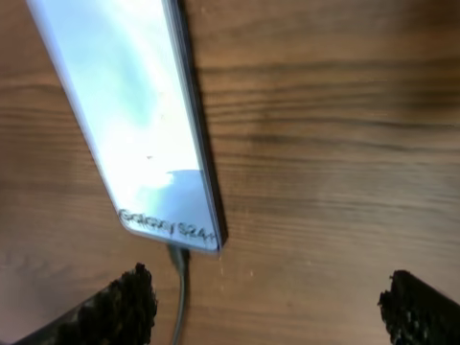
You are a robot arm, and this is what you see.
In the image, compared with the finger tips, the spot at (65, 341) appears lower.
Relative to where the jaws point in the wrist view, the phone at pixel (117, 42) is 7 cm up.
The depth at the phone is 13 cm.
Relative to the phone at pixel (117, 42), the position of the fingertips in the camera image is lower.
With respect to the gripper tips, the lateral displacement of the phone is 7 cm left.
